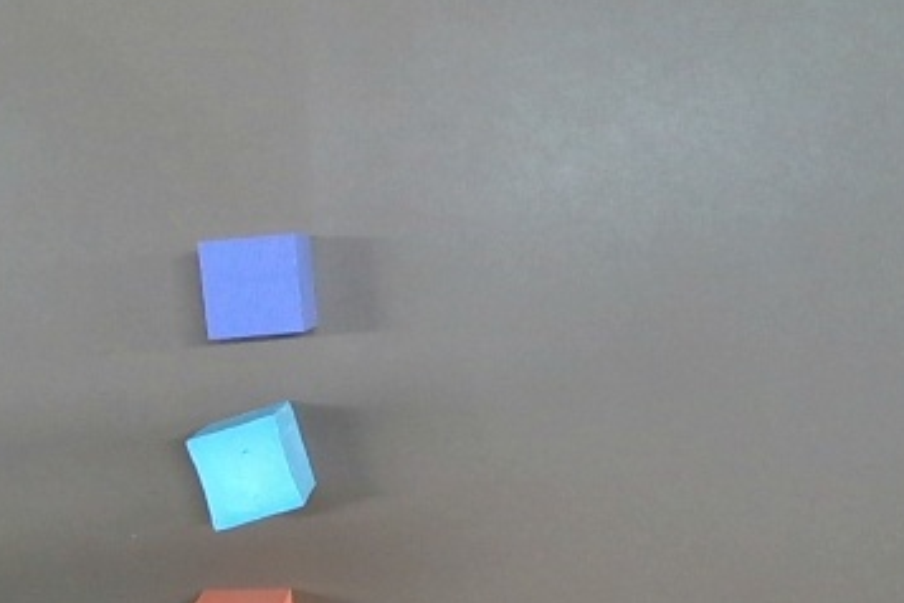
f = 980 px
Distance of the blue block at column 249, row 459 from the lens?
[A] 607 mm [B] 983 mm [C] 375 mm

[A] 607 mm

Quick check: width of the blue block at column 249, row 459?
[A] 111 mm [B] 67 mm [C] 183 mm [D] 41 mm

[B] 67 mm

